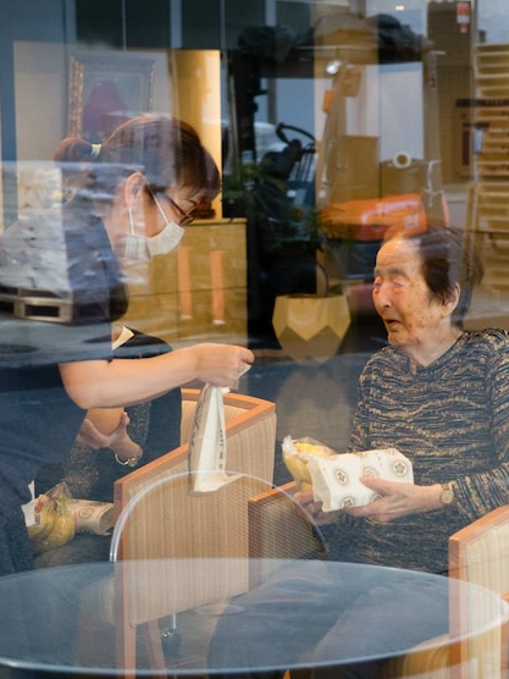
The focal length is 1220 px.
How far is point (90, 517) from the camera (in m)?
2.602
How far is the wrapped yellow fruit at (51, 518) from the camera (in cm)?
253.3
